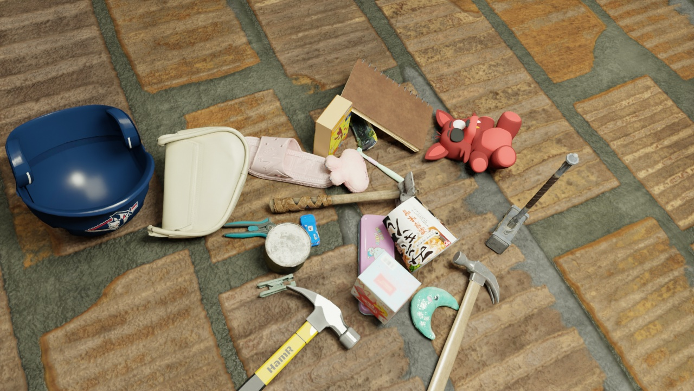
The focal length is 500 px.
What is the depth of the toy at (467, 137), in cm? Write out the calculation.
Edges: (425, 154), (516, 157)
Actual span ~ 21.4 cm
Span in pixels = sqrt((516 - 425)**2 + (157 - 154)**2) = 91 px
Distance from the camera = focal length * actual span / span in pixels = 500 * 21.4 / 91 = 117.6 cm
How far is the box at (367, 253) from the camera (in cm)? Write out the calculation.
Edges: (372, 215), (372, 315)
Actual span ~ 20.7 cm
Span in pixels = 315 - 215 = 100 px
Distance from the camera = focal length * actual span / span in pixels = 500 * 20.7 / 100 = 103.5 cm
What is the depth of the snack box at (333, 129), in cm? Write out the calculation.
Edges: (337, 94), (326, 156)
Actual span ~ 14.1 cm
Span in pixels = sqrt((337 - 326)**2 + (156 - 94)**2) = 63 px
Distance from the camera = focal length * actual span / span in pixels = 500 * 14.1 / 63 = 111.9 cm
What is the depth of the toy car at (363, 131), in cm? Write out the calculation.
Edges: (352, 113), (368, 150)
Actual span ~ 9.6 cm
Span in pixels = sqrt((368 - 352)**2 + (150 - 113)**2) = 40 px
Distance from the camera = focal length * actual span / span in pixels = 500 * 9.6 / 40 = 120.0 cm
